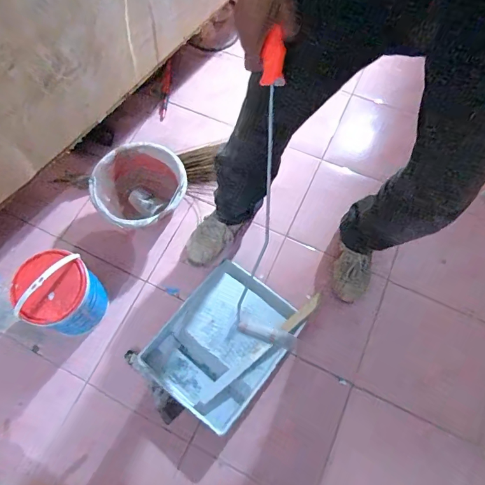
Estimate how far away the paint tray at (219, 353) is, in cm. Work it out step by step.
Endpoints: (265, 284), (168, 402)
Real size ≈ 38.9 cm
Size in pixels = √((265 - 168)² + (402 - 284)²) = 153 px
Focal length ≈ 370 px
Distance from the camera = focal length × real size / size in pixels = 370 × 38.9 / 153 = 94.1 cm
